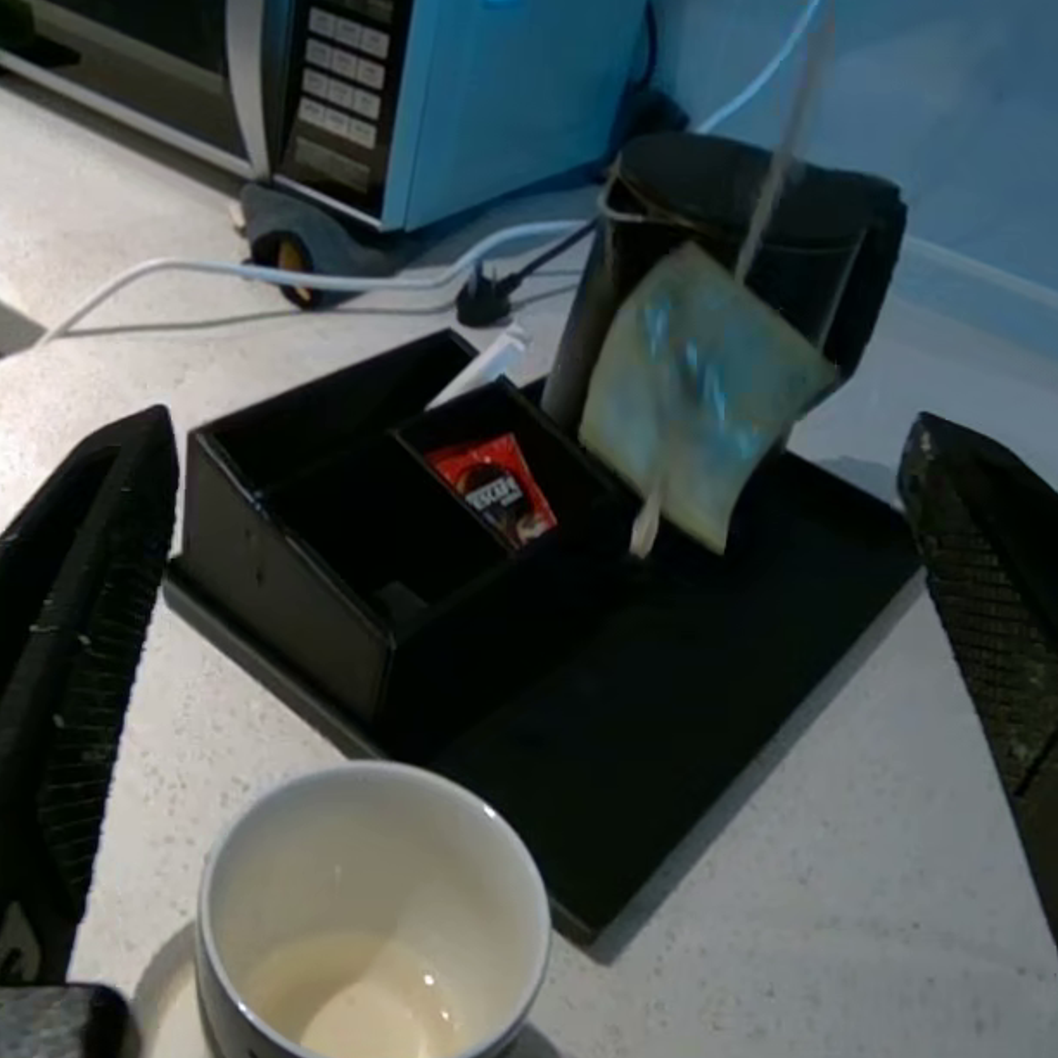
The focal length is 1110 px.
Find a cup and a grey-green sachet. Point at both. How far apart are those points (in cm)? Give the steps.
Cup: pixel (370, 924), depth ~ 31.3 cm
Grey-green sachet: pixel (699, 388), depth ~ 46.4 cm
Gap in the image plane ~ 21.0 cm
Depth gap = 46.4 - 31.3 = 15.1 cm
Total distance = sqrt(gap in the image plane**2 + depth gap**2) = sqrt(21.0**2 + 15.1**2) = 25.9 cm
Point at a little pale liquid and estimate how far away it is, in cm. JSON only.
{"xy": [353, 998], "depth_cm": 30.7}
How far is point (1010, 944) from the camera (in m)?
0.42
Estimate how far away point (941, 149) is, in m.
0.84
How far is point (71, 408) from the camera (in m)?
0.58
